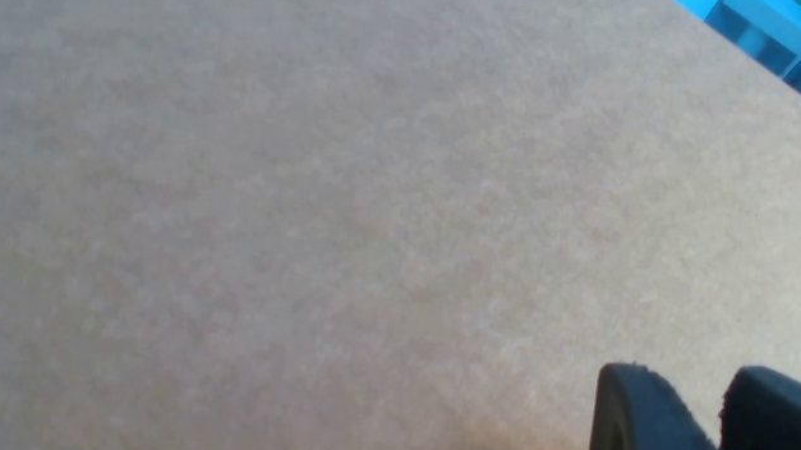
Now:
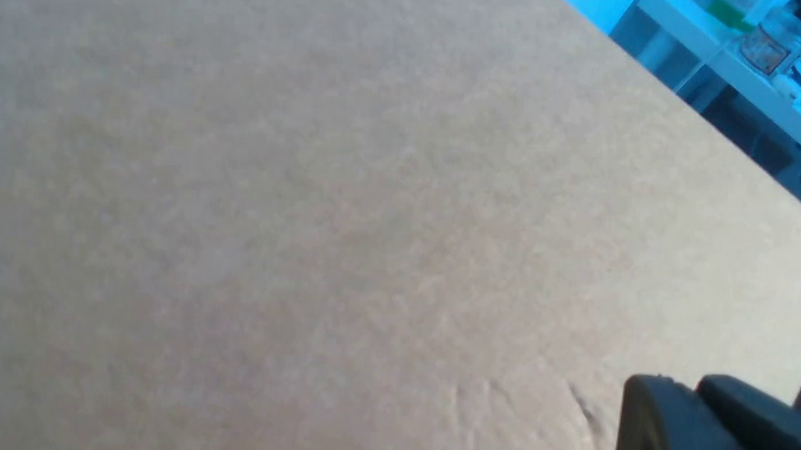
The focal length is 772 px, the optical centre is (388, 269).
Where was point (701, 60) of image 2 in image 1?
[798, 55]
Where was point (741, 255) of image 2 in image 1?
out of view
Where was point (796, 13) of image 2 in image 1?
out of view
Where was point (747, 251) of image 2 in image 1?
out of view
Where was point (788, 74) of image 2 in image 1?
out of view
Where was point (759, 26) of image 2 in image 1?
out of view
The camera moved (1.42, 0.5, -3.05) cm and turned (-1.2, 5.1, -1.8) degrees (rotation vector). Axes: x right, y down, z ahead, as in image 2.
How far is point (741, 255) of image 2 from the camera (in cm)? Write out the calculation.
Match in image 1: out of view, so can't triangulate
Estimated depth ≈ 21.1 cm
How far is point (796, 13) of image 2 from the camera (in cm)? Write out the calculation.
Match in image 1: out of view, so can't triangulate
Estimated depth ≈ 117.1 cm
